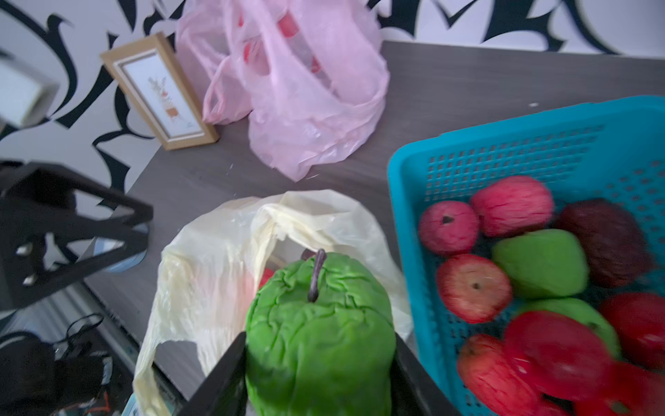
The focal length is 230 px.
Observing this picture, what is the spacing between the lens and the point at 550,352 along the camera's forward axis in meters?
0.172

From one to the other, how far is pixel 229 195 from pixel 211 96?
170mm

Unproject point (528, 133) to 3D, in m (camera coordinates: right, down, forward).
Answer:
(0.203, -0.069, 0.229)

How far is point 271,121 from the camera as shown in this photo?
0.365 metres

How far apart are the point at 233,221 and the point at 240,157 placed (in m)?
0.255

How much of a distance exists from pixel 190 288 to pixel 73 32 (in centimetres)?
55.5

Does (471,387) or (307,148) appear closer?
(471,387)

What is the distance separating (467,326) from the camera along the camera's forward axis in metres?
0.272

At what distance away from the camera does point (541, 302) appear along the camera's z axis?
21.9 cm

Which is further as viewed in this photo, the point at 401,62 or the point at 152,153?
the point at 152,153

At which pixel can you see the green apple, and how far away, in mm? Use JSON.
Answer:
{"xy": [324, 295], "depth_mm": 85}

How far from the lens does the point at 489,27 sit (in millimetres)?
408

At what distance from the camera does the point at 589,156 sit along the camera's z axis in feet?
0.787

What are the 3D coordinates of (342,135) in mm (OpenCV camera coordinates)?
(26, -95, 321)

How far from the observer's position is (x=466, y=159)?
0.258 m

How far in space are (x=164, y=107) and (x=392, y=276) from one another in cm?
53.7

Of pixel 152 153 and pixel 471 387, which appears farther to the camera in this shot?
pixel 152 153

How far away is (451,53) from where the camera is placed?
1.413ft
